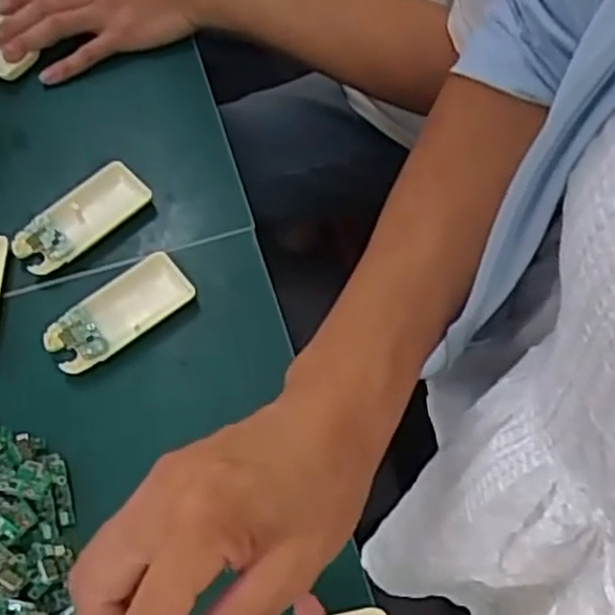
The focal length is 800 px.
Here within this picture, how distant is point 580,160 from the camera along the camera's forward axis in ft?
0.71

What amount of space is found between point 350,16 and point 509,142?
35.6cm

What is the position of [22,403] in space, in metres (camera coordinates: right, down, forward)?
(-0.194, 0.066, 0.532)

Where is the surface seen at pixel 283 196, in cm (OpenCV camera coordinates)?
(-2.6, -11.9, 86.2)

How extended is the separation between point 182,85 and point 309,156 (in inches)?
8.04

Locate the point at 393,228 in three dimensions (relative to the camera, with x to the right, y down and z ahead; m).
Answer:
(0.035, -0.033, 0.335)

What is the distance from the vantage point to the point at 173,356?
0.55 metres

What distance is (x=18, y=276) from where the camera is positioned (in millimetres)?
579

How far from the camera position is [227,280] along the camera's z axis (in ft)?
1.91

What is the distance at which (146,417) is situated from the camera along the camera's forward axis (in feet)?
1.76

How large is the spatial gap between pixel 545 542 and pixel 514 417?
0.154 feet

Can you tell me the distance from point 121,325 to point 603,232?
0.41m

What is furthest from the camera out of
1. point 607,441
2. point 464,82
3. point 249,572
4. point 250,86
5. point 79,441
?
point 250,86

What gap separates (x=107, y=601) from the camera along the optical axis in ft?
0.88

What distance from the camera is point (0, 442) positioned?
1.702ft

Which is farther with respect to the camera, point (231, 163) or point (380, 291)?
point (231, 163)

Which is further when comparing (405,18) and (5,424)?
(405,18)

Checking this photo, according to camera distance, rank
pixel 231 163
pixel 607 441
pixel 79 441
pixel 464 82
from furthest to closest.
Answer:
1. pixel 231 163
2. pixel 79 441
3. pixel 464 82
4. pixel 607 441

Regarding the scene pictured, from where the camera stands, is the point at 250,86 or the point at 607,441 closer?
the point at 607,441

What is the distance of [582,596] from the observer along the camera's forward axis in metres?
0.28

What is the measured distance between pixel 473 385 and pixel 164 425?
0.751 feet

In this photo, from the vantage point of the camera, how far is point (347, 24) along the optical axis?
64.8 cm

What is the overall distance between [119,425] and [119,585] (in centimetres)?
27.2
